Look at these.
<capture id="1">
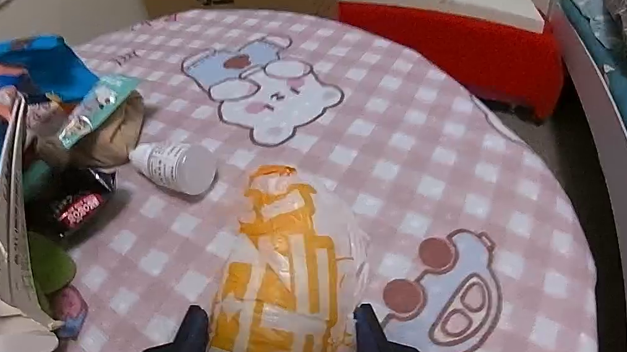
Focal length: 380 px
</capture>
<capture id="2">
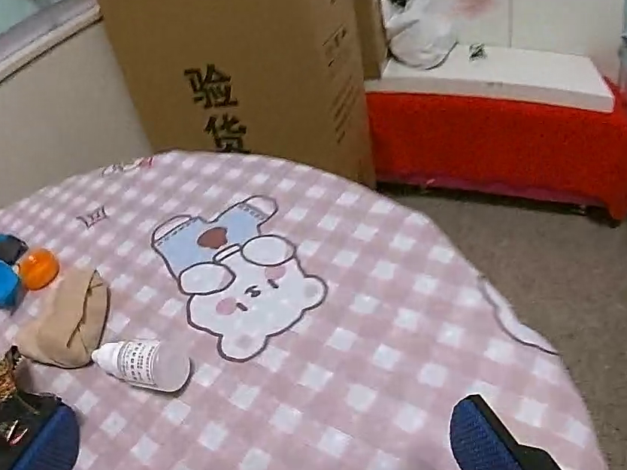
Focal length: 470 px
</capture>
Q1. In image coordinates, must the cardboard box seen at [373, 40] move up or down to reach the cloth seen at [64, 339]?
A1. Down.

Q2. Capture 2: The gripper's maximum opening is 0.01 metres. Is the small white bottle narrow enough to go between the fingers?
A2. Nope.

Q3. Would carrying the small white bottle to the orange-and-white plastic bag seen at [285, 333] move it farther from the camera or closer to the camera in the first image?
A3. Closer.

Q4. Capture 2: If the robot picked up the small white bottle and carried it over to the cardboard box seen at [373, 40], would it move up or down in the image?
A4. Up.

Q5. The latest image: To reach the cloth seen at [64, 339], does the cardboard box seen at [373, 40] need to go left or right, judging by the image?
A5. Left.

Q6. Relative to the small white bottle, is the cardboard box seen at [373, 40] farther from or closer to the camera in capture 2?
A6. Farther.

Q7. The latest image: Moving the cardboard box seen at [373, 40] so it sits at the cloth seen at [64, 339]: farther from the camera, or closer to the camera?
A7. Closer.

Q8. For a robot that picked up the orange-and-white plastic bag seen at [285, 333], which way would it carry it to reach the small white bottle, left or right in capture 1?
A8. Left.

